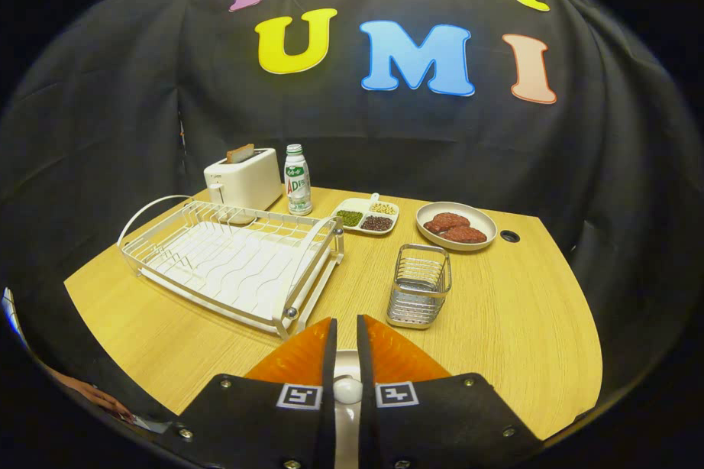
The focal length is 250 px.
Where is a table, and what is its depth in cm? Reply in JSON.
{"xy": [519, 318], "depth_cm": 30.4}
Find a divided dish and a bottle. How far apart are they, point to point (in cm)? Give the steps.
Divided dish: at (366, 215), depth ≈ 60.1 cm
Bottle: at (297, 180), depth ≈ 56.5 cm
Difference in the image plane ≈ 18.6 cm
Depth difference = 60.1 - 56.5 = 3.6 cm
Total distance = √(difference in the image plane² + depth difference²) = √(18.6² + 3.6²) = 18.9 cm
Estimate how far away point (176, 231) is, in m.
0.51
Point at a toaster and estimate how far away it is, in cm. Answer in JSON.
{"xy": [244, 176], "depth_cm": 51.8}
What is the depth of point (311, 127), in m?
0.75
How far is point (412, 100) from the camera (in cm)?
63.6
